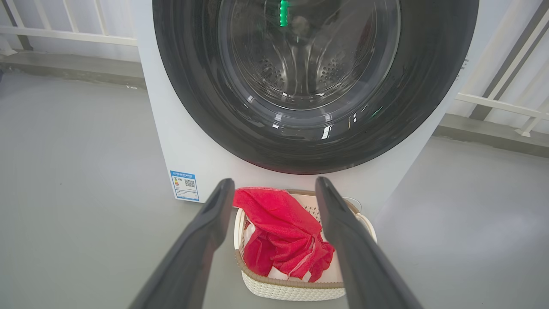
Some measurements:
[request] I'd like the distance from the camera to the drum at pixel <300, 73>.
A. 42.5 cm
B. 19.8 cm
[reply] A
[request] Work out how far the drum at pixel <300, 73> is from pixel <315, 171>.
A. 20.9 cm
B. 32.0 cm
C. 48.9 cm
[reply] A
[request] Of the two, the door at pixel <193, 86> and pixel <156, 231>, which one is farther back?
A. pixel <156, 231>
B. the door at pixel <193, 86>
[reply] A
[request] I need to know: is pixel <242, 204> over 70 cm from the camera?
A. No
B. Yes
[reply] A
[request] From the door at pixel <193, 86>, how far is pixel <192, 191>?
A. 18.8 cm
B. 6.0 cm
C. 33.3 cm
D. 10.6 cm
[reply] C
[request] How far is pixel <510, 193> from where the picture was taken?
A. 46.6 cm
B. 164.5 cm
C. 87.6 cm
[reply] C
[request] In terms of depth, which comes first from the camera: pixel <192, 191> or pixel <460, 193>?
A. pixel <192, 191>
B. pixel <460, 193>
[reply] A
